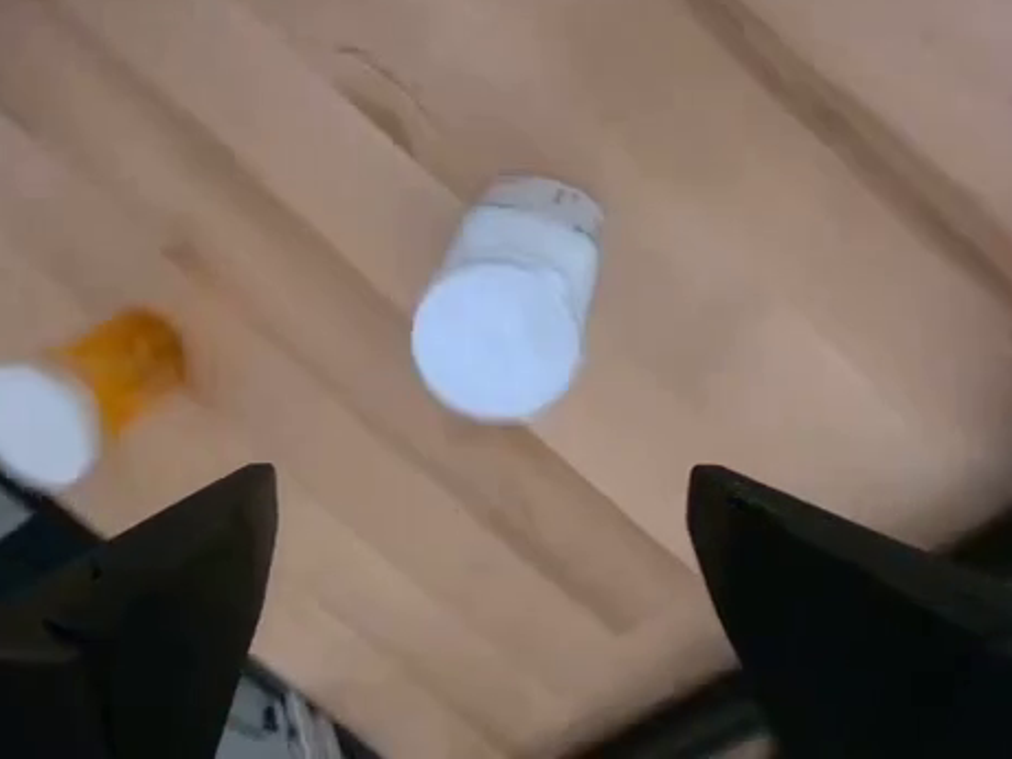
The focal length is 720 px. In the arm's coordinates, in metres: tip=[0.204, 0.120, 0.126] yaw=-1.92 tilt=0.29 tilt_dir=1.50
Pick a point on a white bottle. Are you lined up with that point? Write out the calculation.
White bottle: at (503, 308)
Going straight down, the gripper lands at: (537, 358)
Error right in the image ≈ -0.007 m
Error up in the image ≈ 0.011 m
Image right, in the arm's axes = (cos(yaw), sin(yaw)) = (cos(-1.92), sin(-1.92)) = (-0.342, -0.940)
Image up, in the arm's axes = (-sin(yaw), cos(yaw)) = (0.940, -0.342)
Move = error right · image right + error up · image up = -0.007 · (-0.342, -0.940) + 0.011 · (0.940, -0.342) = (0.013, 0.003) m
New position = tip + move = (0.204, 0.120) + (0.013, 0.003) = (0.217, 0.123) m
Distance to move = √(0.013² + 0.003²) = 0.013 m
Lined up (within 0.02 m)? 0.013 < 0.02, so yes
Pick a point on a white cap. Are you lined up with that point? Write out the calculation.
White cap: at (36, 422)
Going straight down, the gripper lands at: (537, 358)
Error right in the image ≈ -0.158 m
Error up in the image ≈ -0.050 m
Image right, in the arm's axes = (cos(yaw), sin(yaw)) = (cos(-1.92), sin(-1.92)) = (-0.342, -0.940)
Image up, in the arm's axes = (-sin(yaw), cos(yaw)) = (0.940, -0.342)
Move = error right · image right + error up · image up = -0.158 · (-0.342, -0.940) + (-0.050) · (0.940, -0.342) = (0.007, 0.166) m
New position = tip + move = (0.204, 0.120) + (0.007, 0.166) = (0.211, 0.286) m
Distance to move = √(0.007² + 0.166²) = 0.166 m
Lined up (within 0.02 m)? 0.166 ≥ 0.02, so no
